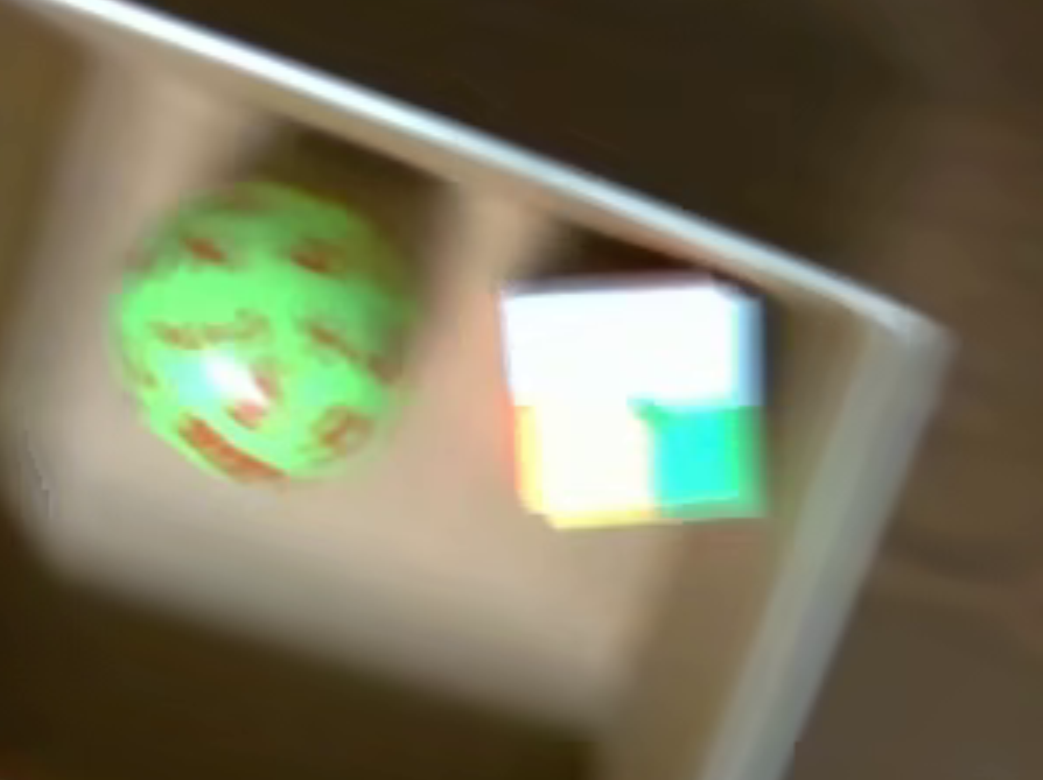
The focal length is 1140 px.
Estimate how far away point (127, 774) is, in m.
0.31
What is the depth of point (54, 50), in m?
0.25
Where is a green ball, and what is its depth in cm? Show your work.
Position in the image: (264, 313)
Endpoints: (217, 469), (309, 194)
Size in the image = sqrt((309 - 217)^2 + (469 - 194)^2) = 290 px
Physical size ≈ 6.1 cm
Depth = focal length * physical size / size in the image = 1140 * 6.1 / 290 = 24.0 cm
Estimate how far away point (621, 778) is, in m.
0.29
